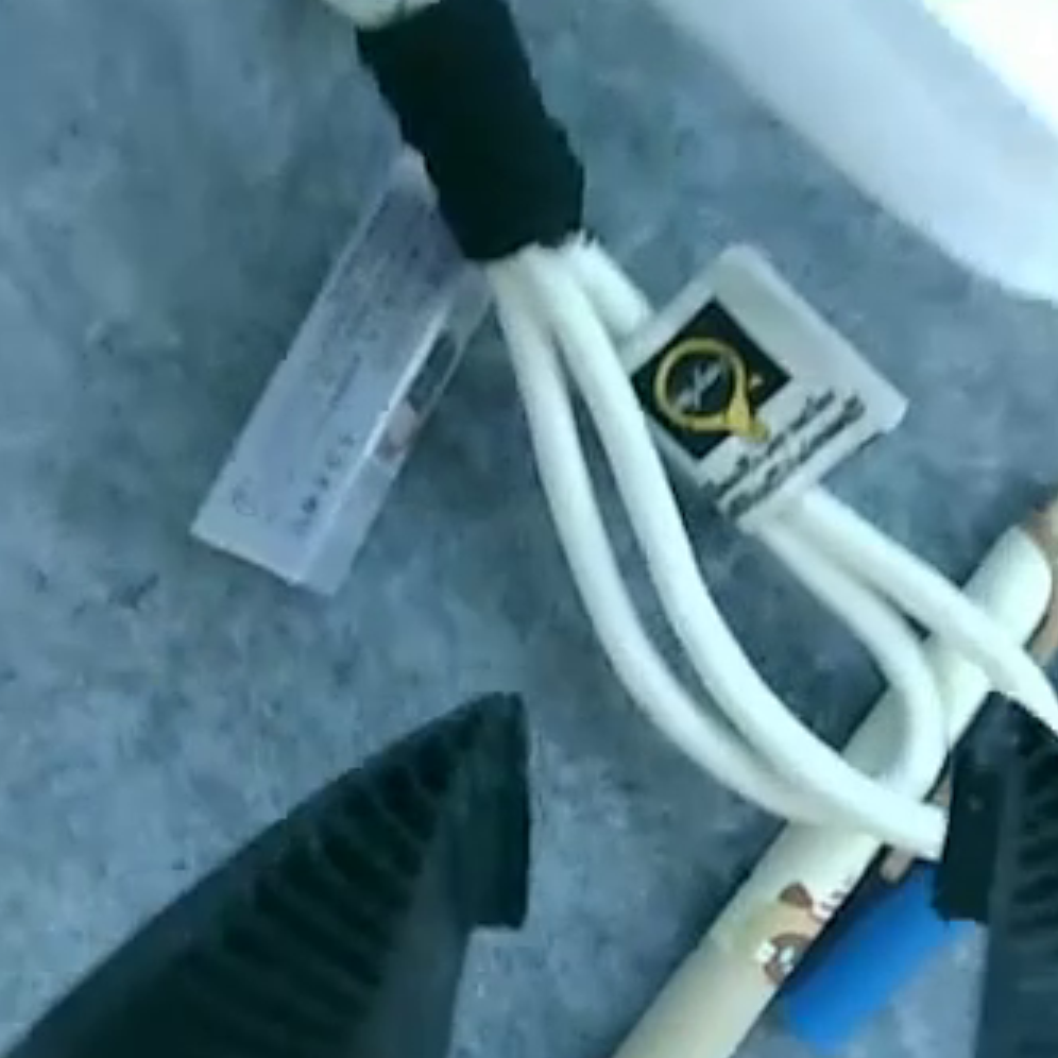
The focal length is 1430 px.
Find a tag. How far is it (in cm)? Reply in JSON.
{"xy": [760, 396], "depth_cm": 17.1}
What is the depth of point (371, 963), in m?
0.09
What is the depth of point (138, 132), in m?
0.20
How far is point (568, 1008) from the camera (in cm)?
18.0
